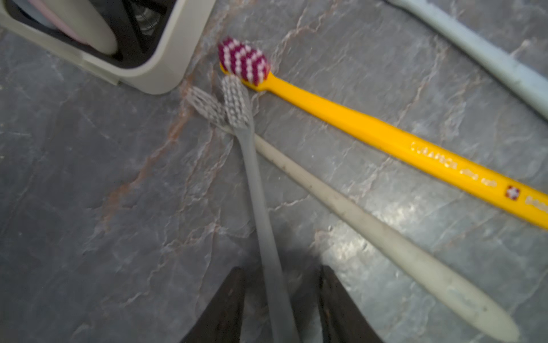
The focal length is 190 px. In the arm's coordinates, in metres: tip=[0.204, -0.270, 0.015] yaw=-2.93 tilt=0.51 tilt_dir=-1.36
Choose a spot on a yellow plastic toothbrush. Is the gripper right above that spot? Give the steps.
Yellow plastic toothbrush: at (386, 139)
Going straight down, the gripper lands at: (276, 277)
Gap right in the image ≈ 0.052 m
Gap up in the image ≈ 0.063 m
Image right, in the arm's axes = (cos(yaw), sin(yaw)) = (cos(-2.93), sin(-2.93)) = (-0.978, -0.210)
Image up, in the arm's axes = (-sin(yaw), cos(yaw)) = (0.210, -0.978)
Move = gap right × image right + gap up × image up = 0.052 × (-0.978, -0.210) + 0.063 × (0.210, -0.978) = (-0.038, -0.073) m
Target = tip + move = (0.204, -0.270) + (-0.038, -0.073) = (0.166, -0.343) m
Distance to move = √((-0.038)² + (-0.073)²) = 0.082 m
Lined up (within 0.02 m)? 0.082 ≥ 0.02, so no
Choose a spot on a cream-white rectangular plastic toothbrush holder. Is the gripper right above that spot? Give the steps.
Cream-white rectangular plastic toothbrush holder: at (177, 59)
Going straight down, the gripper lands at: (276, 277)
Gap right in the image ≈ -0.046 m
Gap up in the image ≈ 0.099 m
Image right, in the arm's axes = (cos(yaw), sin(yaw)) = (cos(-2.93), sin(-2.93)) = (-0.978, -0.210)
Image up, in the arm's axes = (-sin(yaw), cos(yaw)) = (0.210, -0.978)
Move = gap right × image right + gap up × image up = -0.046 × (-0.978, -0.210) + 0.099 × (0.210, -0.978) = (0.066, -0.087) m
Target = tip + move = (0.204, -0.270) + (0.066, -0.087) = (0.270, -0.357) m
Distance to move = √(0.066² + (-0.087)²) = 0.109 m
Lined up (within 0.02 m)? 0.109 ≥ 0.02, so no
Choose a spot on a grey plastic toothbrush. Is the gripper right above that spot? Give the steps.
Grey plastic toothbrush: at (257, 190)
Going straight down, the gripper lands at: (276, 277)
Gap right in the image ≈ -0.009 m
Gap up in the image ≈ 0.040 m
Image right, in the arm's axes = (cos(yaw), sin(yaw)) = (cos(-2.93), sin(-2.93)) = (-0.978, -0.210)
Image up, in the arm's axes = (-sin(yaw), cos(yaw)) = (0.210, -0.978)
Move = gap right × image right + gap up × image up = -0.009 × (-0.978, -0.210) + 0.040 × (0.210, -0.978) = (0.017, -0.037) m
Target = tip + move = (0.204, -0.270) + (0.017, -0.037) = (0.221, -0.307) m
Distance to move = √(0.017² + (-0.037)²) = 0.041 m
Lined up (within 0.02 m)? 0.041 ≥ 0.02, so no
